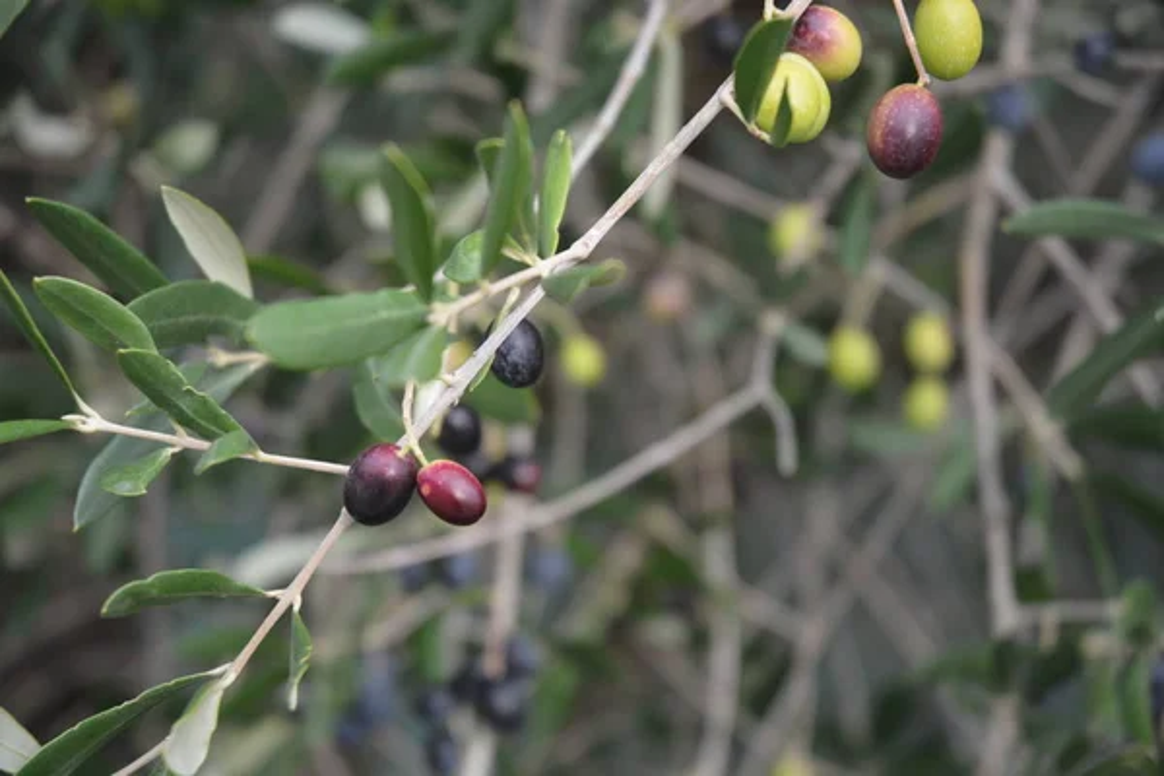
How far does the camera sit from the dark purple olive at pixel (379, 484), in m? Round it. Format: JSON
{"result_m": 0.39}

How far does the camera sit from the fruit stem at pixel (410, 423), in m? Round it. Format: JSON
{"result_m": 0.39}

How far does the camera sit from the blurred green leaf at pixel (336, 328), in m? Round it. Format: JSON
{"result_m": 0.37}

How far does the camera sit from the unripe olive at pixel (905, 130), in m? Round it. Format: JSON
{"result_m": 0.39}

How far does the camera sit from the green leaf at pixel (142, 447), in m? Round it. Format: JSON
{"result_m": 0.45}

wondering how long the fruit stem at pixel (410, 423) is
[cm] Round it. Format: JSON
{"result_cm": 2}

